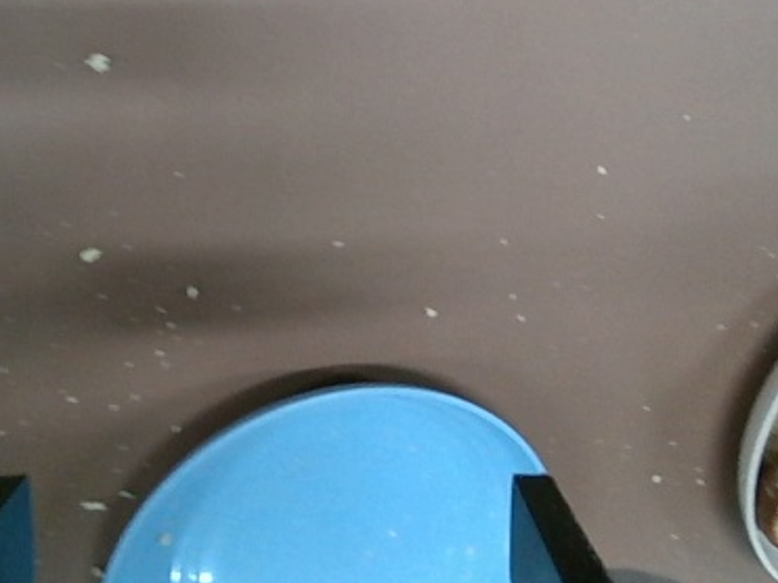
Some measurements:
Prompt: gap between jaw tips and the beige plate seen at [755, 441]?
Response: 30.5cm away.

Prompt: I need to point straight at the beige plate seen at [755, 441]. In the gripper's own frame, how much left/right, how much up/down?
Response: Go 21.1cm right and 7.6cm down.

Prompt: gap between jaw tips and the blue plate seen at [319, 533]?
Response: 20.6cm away.

